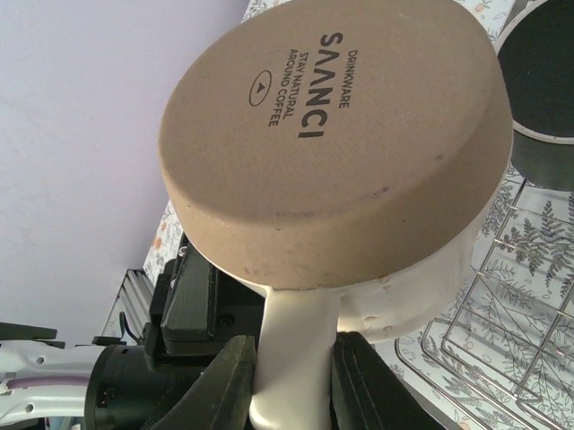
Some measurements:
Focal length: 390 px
Which side, right or left, should the arm veer to deliberately nudge the dish rack seen at x=542, y=356? right
If you stood in front of the camera, facing it, which way, right or left, would you turn your head to look straight at the dish rack seen at x=542, y=356? left
